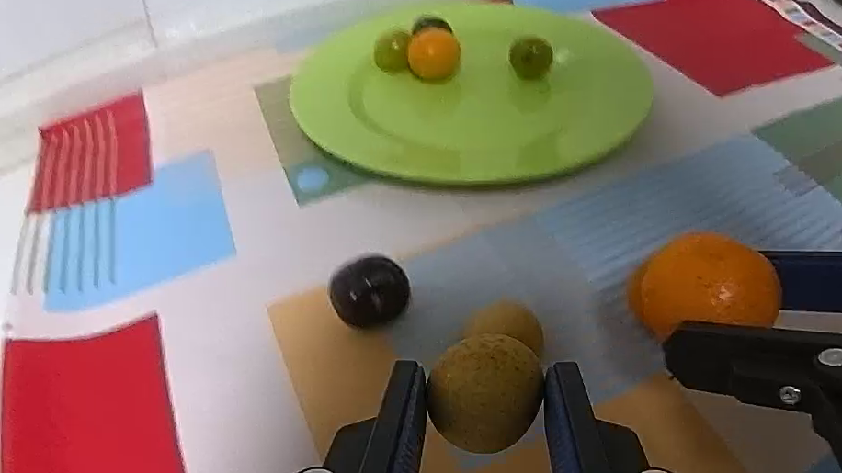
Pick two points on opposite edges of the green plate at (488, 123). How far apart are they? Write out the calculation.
Real size ≈ 21.4 cm
Edges: (290, 93), (652, 93)
Size in pixels = 652 − 290 = 362 px
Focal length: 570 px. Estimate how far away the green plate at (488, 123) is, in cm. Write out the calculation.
Depth = focal length × real size ÷ size in pixels = 570 × 21.4 ÷ 362 = 33.7 cm
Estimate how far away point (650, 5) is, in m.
0.464
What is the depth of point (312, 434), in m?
0.184
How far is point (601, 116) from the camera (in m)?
0.310
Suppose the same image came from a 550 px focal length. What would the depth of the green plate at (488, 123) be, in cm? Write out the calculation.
Depth = focal length × real size ÷ size in pixels = 550 × 21.4 ÷ 362 = 32.5 cm
